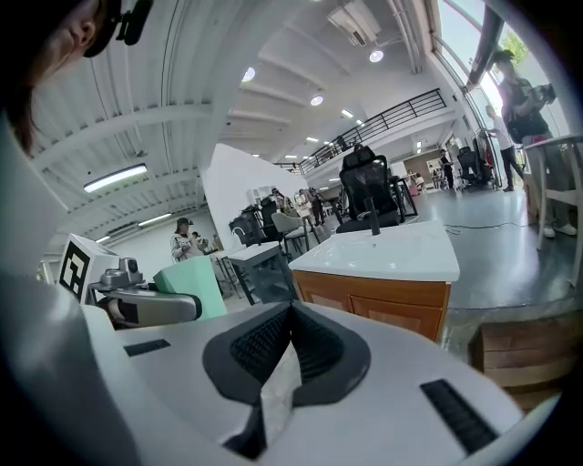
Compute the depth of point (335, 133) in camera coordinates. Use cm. 541.0 centimeters
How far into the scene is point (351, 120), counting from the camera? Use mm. 4748 millimeters
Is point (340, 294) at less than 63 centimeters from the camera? yes
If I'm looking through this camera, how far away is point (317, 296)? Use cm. 57.9 centimeters
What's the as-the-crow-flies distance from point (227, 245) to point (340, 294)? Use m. 2.821 meters
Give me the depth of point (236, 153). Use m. 3.451 meters
